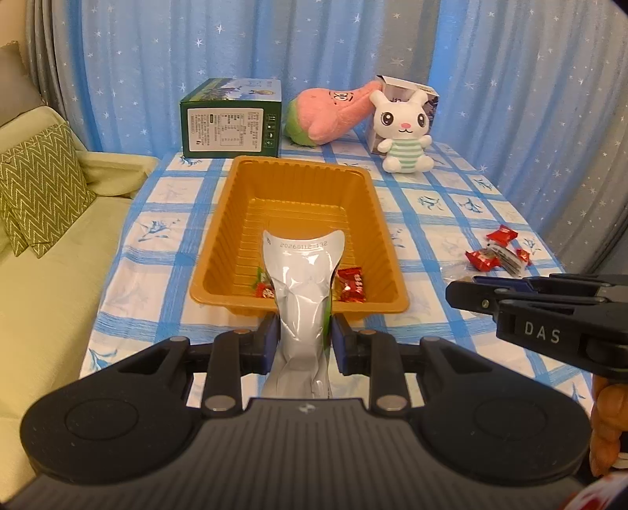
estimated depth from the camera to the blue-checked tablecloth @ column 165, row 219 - 41.4 cm
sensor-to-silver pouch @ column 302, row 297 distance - 14.8 cm
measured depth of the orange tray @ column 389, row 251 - 33.0 cm
